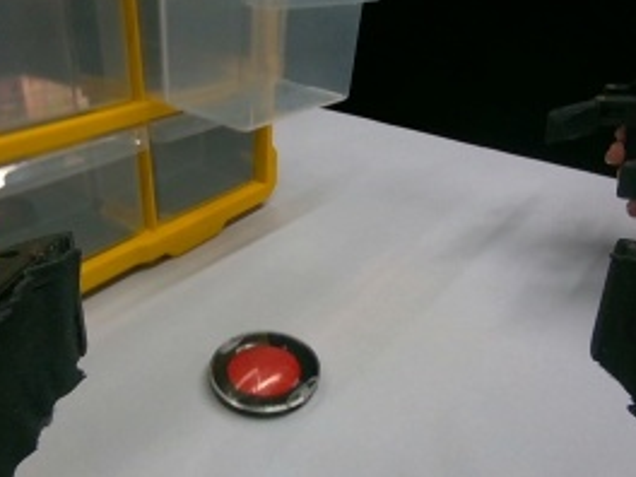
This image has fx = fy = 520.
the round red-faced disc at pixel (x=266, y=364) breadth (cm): 5.8
